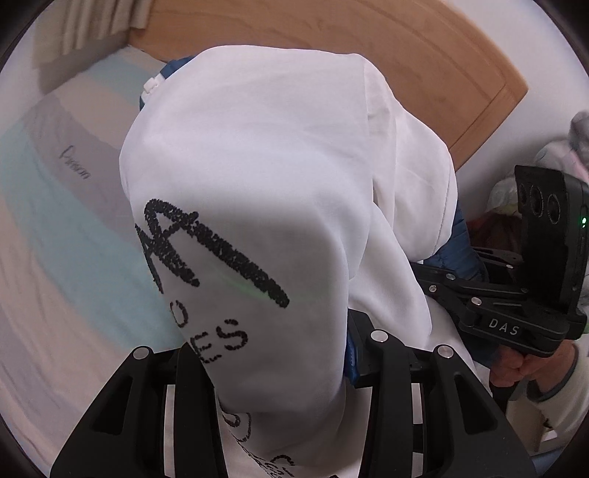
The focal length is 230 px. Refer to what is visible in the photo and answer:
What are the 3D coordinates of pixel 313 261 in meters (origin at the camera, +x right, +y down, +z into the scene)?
(0.006, 0.006, 0.069)

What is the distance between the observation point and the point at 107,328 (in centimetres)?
19.5

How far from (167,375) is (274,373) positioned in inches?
1.67

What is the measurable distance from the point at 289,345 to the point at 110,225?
1.181 feet

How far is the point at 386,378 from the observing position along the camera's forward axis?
58mm

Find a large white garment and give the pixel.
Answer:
(265, 191)

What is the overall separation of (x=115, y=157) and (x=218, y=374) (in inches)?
18.76

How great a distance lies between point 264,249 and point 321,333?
0.04m

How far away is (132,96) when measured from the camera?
39.9 centimetres

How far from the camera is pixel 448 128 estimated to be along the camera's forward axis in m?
0.54

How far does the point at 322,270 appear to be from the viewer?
0.07 metres

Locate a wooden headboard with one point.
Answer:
[405, 55]

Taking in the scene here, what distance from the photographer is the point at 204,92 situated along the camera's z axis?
8.1 cm

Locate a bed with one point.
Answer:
[55,239]

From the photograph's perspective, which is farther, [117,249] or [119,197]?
[119,197]

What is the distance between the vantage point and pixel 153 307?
0.786ft

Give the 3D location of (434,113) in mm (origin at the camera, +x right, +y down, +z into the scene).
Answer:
(440, -398, 521)

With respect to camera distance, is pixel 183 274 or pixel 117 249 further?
pixel 117 249

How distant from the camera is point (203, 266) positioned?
0.206 ft

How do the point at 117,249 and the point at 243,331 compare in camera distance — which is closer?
the point at 243,331
